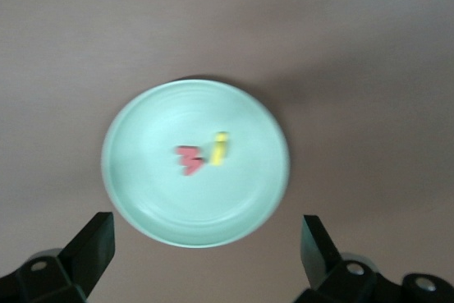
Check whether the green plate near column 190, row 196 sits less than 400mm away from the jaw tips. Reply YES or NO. YES
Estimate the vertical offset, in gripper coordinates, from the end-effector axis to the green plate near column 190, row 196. 59mm down
